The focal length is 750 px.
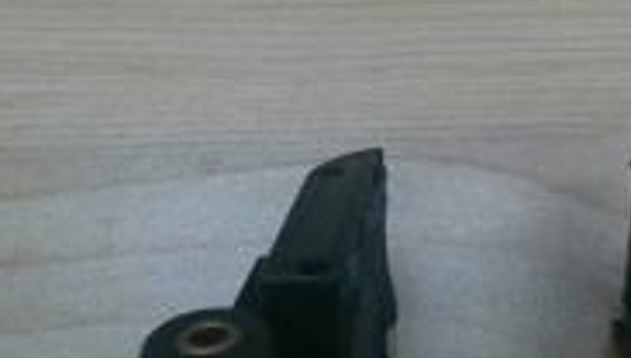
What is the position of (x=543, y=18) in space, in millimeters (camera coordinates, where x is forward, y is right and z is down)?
(131, 41, -29)

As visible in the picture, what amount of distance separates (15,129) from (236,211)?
1.65 inches

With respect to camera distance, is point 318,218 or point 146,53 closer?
point 318,218

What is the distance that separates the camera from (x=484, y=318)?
10.7 centimetres

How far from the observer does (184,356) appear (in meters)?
0.068

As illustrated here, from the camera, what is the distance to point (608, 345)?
10.3 centimetres

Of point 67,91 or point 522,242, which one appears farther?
point 67,91

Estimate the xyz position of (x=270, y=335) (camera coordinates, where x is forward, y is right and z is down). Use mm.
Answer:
(70, -4, 14)

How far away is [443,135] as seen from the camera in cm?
12.3

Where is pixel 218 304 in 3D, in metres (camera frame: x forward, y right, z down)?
(0.115, -0.014, 0.019)

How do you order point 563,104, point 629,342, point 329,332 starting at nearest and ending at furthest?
point 329,332 → point 629,342 → point 563,104

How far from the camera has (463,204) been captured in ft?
0.382

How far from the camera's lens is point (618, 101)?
121 millimetres

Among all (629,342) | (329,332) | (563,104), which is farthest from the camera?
(563,104)

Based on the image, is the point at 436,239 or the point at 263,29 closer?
the point at 436,239

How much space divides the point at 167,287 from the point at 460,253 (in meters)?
0.045

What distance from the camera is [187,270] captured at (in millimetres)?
119

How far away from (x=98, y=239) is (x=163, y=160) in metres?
0.016

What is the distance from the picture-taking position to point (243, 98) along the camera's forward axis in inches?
5.21

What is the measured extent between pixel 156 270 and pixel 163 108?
0.097ft

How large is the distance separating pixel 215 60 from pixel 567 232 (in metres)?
0.068

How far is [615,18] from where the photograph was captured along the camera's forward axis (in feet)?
0.423
